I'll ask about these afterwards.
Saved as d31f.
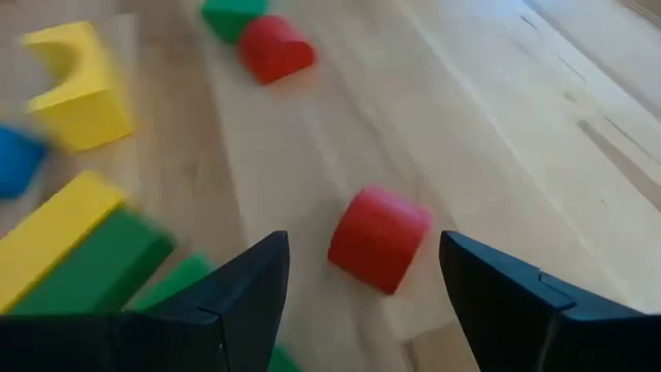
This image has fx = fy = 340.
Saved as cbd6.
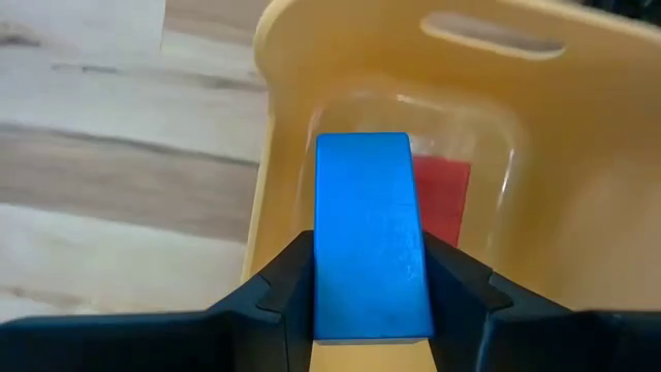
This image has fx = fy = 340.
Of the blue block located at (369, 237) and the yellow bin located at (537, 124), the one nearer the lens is the blue block.
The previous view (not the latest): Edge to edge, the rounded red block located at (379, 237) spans 3 cm.
